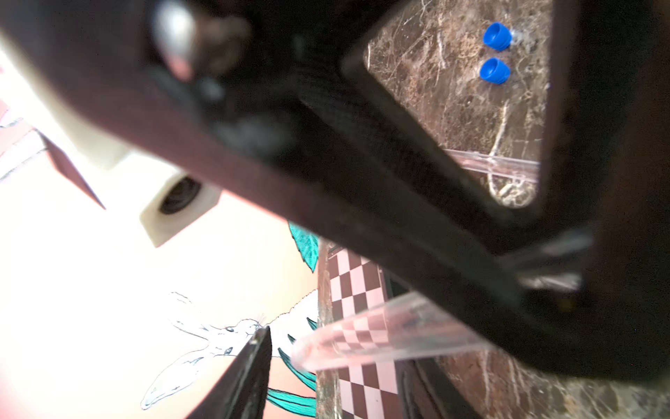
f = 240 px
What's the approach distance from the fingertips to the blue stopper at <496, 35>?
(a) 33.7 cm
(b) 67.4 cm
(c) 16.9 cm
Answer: c
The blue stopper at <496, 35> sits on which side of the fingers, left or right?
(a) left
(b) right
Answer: b
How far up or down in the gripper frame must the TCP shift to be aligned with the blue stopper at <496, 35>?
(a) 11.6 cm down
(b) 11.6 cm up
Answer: b
